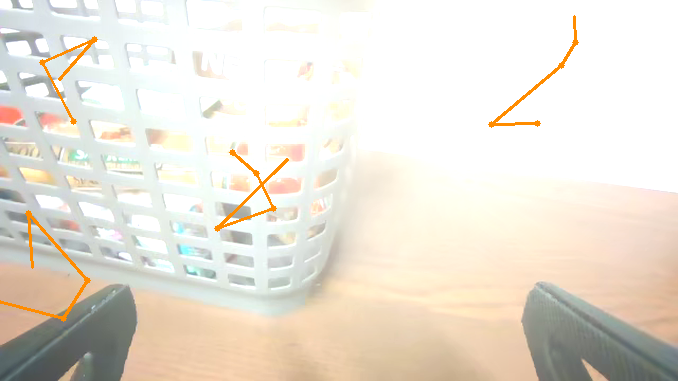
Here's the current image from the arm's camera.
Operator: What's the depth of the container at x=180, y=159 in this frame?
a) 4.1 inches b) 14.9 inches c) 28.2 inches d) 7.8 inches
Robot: d
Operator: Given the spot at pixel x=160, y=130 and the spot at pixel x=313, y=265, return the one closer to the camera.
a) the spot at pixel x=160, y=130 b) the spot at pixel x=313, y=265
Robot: a
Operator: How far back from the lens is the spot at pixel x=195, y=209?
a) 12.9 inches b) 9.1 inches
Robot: b
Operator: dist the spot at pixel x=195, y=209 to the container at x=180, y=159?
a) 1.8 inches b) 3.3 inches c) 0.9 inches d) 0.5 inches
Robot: a
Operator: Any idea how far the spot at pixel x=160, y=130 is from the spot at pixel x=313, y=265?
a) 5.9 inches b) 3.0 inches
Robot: a
